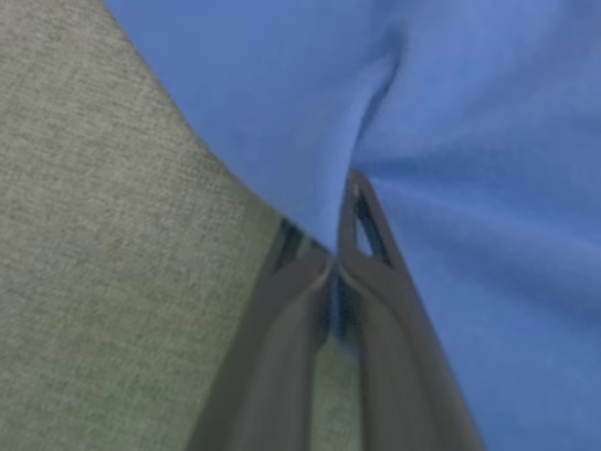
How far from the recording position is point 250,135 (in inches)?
4.91

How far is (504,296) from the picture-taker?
11.5 centimetres

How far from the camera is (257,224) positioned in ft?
0.398

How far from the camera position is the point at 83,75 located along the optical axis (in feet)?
0.409

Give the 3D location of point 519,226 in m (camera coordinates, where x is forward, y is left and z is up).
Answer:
(0.115, -0.047, 0.000)

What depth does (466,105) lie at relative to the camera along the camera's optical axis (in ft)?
0.390

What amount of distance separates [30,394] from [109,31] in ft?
0.271

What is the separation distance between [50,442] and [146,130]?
2.63 inches

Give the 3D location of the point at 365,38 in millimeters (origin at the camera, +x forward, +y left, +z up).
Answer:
(129, -16, 47)

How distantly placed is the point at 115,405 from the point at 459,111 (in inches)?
3.75

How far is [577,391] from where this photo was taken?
11.4 centimetres

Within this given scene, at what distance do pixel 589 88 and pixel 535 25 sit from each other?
23 millimetres

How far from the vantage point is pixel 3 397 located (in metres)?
0.113

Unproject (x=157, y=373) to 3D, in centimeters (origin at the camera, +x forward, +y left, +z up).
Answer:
(11.5, 2.9, -3.0)

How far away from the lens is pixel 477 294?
0.115 m

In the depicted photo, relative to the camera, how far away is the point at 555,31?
130 millimetres

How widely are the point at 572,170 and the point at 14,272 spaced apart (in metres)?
0.124
